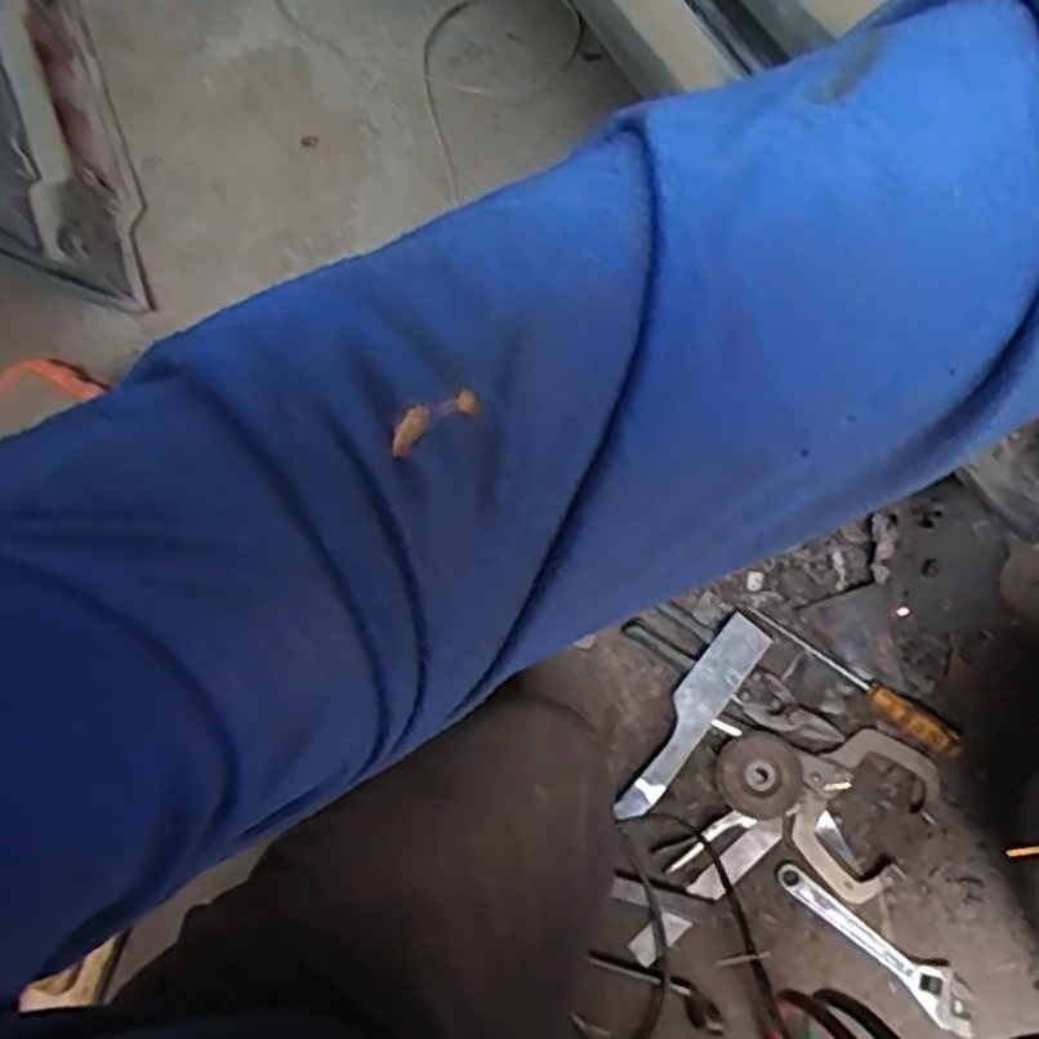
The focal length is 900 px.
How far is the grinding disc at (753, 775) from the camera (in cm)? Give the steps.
Edge pixels: (759, 730), (759, 821)
Physical span across the line of sight ~ 8.8 cm
Span in pixels = 821 - 730 = 91 px
Depth = focal length * physical span / span in pixels = 900 * 8.8 / 91 = 87.0 cm
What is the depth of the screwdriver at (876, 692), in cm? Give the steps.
Edge pixels: (755, 609), (956, 752)
Physical span across the line of sight ~ 25.3 cm
Span in pixels = sqrt((956 - 755)**2 + (752 - 609)**2) = 247 px
Depth = focal length * physical span / span in pixels = 900 * 25.3 / 247 = 92.2 cm
